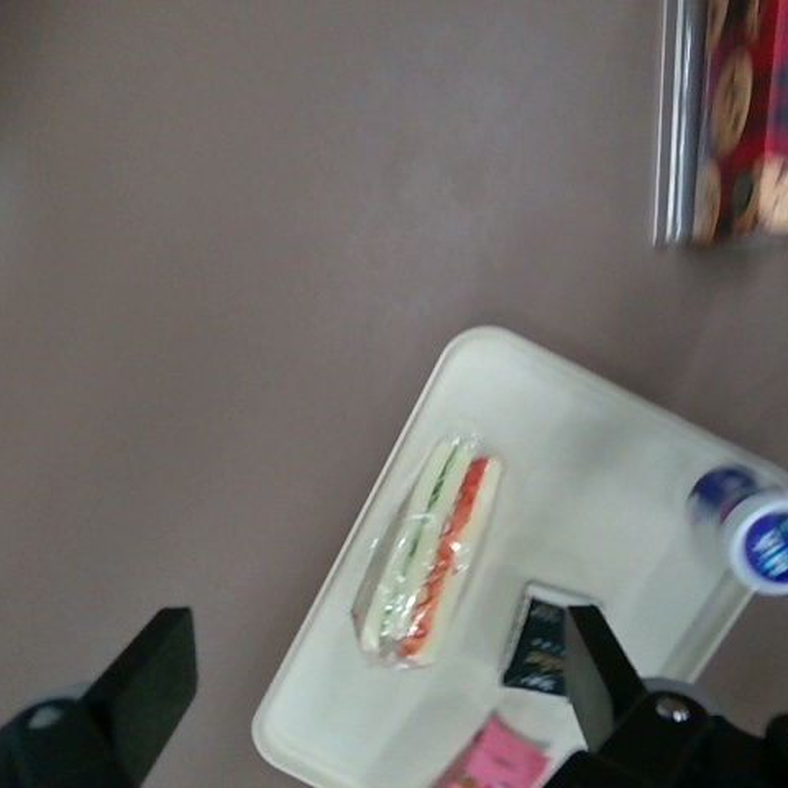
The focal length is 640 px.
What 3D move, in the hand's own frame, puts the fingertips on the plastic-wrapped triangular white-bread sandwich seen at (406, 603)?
left: 3 mm, then down: 100 mm, then forward: 214 mm
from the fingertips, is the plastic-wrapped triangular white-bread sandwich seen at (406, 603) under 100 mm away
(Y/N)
N
